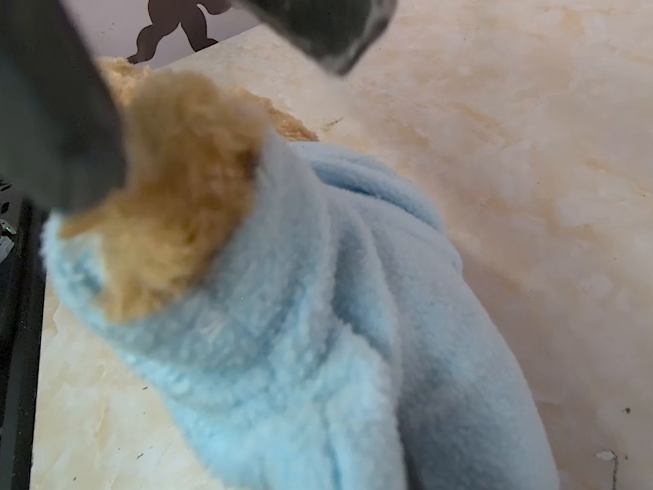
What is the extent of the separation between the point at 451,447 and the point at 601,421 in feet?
0.417

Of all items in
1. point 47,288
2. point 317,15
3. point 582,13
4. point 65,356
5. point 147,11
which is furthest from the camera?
point 147,11

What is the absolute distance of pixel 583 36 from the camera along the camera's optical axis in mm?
363

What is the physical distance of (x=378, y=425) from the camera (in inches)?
2.77

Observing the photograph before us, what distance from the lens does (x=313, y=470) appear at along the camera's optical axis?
0.069 m

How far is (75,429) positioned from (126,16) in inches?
20.16

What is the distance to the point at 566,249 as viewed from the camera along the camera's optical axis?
235 mm

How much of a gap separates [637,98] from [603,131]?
1.86 inches

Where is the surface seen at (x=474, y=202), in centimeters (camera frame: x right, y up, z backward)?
(9.8, 2.8, -27.4)

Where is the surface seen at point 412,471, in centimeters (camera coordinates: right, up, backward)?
(1.5, -3.6, -7.7)

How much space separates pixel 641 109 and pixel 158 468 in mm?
369

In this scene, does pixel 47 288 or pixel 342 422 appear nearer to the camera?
pixel 342 422

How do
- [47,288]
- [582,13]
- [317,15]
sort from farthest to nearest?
[582,13]
[47,288]
[317,15]

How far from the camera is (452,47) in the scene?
0.408 m

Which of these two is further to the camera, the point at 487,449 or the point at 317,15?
the point at 487,449

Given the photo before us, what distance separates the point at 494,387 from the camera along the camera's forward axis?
0.102 meters

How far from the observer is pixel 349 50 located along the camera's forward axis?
64 millimetres

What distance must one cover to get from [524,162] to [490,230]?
0.211 ft

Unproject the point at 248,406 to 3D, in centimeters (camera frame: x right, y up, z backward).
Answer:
(-1.2, -2.4, -7.4)

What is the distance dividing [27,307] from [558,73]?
0.442m

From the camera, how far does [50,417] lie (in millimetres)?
256

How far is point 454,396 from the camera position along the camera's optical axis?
9.8 cm
